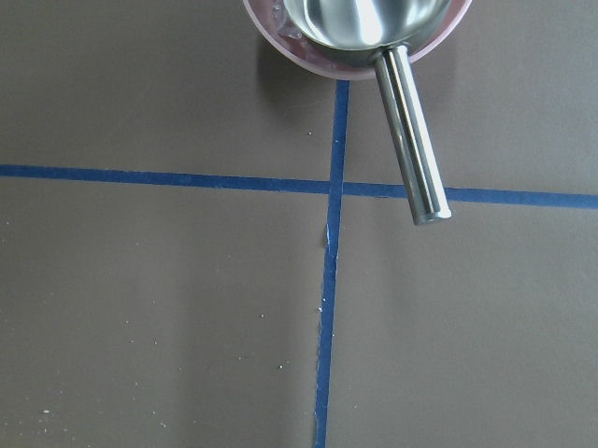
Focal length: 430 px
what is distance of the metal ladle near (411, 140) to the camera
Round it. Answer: The metal ladle near (411, 140) sits 9 inches from the camera.
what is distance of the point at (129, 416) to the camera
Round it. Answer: The point at (129, 416) sits 14 inches from the camera.
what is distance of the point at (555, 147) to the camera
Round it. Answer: The point at (555, 147) sits 12 inches from the camera.
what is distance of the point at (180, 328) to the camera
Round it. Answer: The point at (180, 328) sits 14 inches from the camera.
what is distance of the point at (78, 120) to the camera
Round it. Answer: The point at (78, 120) sits 14 inches from the camera.
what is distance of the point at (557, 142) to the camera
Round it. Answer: The point at (557, 142) sits 12 inches from the camera.
